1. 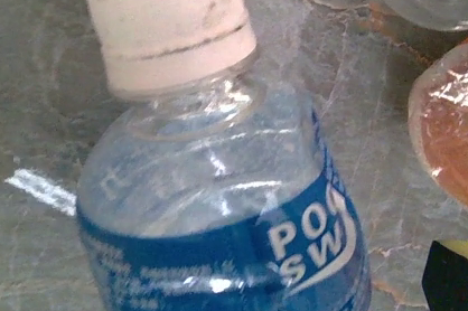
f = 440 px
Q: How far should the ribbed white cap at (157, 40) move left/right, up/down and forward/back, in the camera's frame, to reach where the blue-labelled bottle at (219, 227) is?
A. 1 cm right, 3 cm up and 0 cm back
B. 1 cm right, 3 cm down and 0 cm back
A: B.
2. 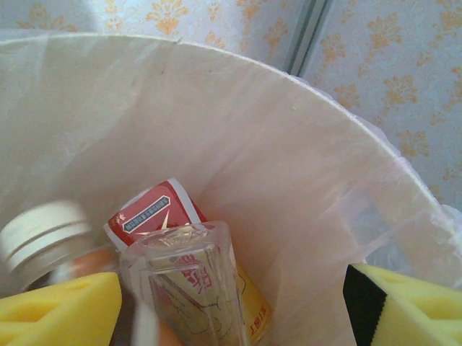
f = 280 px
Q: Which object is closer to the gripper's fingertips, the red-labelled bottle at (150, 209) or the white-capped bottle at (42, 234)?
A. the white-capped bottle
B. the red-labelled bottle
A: A.
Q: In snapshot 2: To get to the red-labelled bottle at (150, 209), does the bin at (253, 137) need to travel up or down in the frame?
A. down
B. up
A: A.
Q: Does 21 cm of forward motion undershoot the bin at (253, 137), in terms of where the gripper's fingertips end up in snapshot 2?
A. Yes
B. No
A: B.
